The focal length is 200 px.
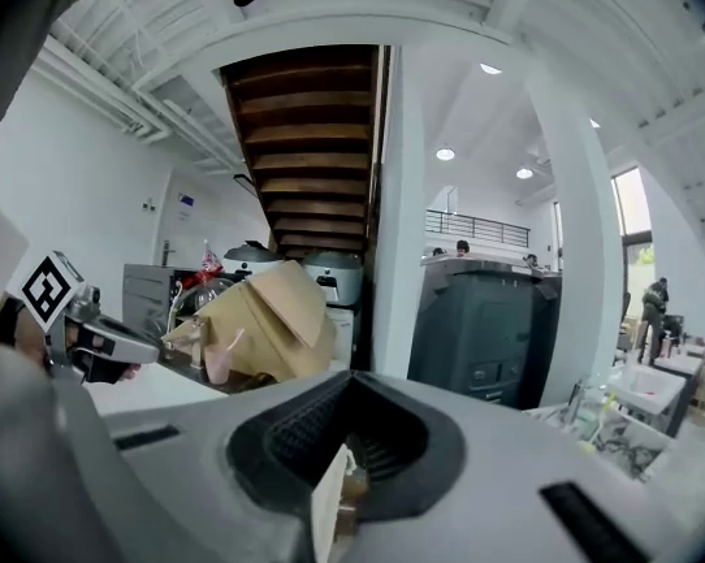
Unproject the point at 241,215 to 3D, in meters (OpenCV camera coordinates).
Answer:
(-2.024, -1.199, 3.206)

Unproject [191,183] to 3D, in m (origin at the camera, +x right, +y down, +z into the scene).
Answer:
(-2.251, -1.351, 2.128)

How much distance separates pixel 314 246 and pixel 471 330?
85.38 inches

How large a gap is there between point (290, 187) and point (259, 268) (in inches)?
37.60

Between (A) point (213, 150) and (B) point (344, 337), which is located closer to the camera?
(B) point (344, 337)

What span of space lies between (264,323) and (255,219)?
350.9 cm

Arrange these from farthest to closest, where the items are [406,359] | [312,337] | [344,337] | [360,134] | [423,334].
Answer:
[360,134], [344,337], [423,334], [406,359], [312,337]

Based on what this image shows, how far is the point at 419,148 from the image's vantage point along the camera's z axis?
28.21 inches

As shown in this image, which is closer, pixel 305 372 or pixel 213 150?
pixel 305 372

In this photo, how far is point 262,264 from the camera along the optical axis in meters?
1.483

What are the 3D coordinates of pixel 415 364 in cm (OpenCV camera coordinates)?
(31.9, 42.5, 93.2)

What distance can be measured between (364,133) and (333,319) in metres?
1.486

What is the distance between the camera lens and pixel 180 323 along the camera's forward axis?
2.463ft

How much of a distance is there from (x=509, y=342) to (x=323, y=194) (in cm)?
197.5

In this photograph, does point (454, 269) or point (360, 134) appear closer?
point (454, 269)

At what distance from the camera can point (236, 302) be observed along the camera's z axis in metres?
0.511

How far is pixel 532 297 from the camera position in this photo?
755 mm

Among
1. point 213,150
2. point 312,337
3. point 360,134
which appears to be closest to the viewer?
point 312,337

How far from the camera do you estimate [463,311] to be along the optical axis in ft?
2.469

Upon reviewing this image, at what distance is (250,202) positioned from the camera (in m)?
3.137

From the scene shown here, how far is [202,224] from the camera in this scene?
8.192 ft

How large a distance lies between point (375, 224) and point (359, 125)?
4.026 feet

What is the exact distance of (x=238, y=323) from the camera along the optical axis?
52.3 cm
